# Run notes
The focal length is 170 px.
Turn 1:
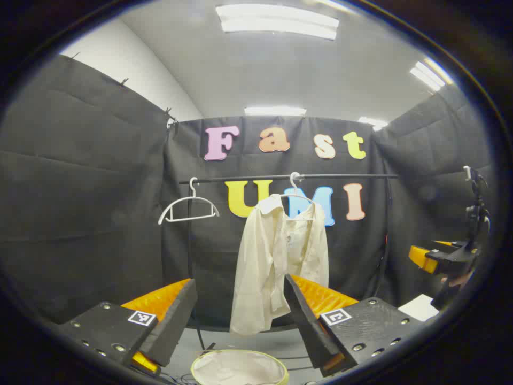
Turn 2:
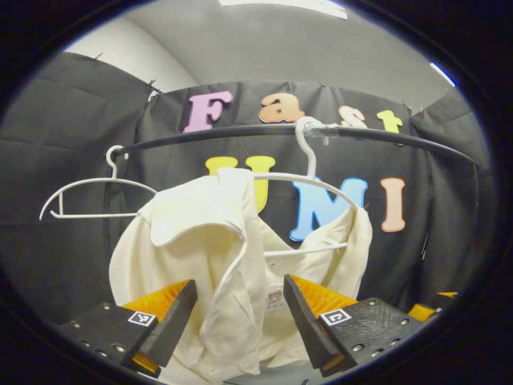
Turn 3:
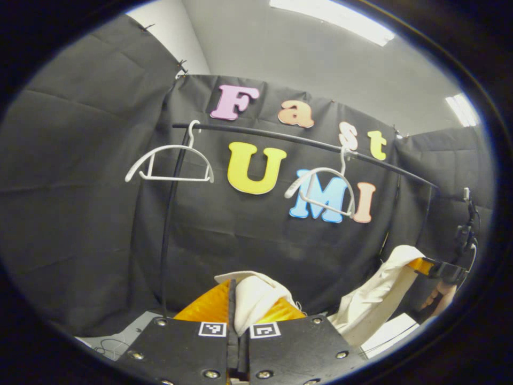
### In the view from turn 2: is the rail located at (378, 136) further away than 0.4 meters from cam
no

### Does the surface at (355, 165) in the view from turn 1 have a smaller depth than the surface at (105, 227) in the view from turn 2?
no

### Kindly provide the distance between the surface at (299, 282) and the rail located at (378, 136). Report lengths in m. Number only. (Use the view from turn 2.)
0.27

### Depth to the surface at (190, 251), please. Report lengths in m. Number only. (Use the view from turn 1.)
0.78

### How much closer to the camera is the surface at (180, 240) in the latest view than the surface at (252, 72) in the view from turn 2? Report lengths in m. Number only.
1.16

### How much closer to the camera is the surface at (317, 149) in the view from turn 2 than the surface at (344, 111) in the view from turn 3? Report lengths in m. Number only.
0.35

